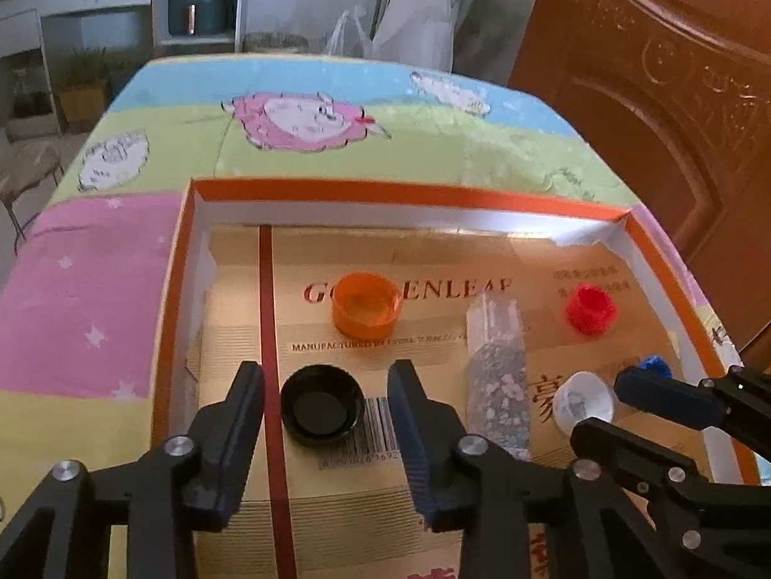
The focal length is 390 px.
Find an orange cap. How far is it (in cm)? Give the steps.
Pixel: (366, 301)
Edges: (331, 301), (400, 311)
Size in the image = √((400 − 331)² + (311 − 301)²) = 70 px
Physical size ≈ 3.0 cm
Depth = focal length × physical size ÷ size in the image = 390 × 3.0 ÷ 70 = 16.7 cm
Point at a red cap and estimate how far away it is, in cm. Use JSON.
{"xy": [591, 312], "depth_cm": 18.4}
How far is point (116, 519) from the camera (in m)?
0.063
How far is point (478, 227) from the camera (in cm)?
22.0
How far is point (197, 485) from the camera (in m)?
0.069
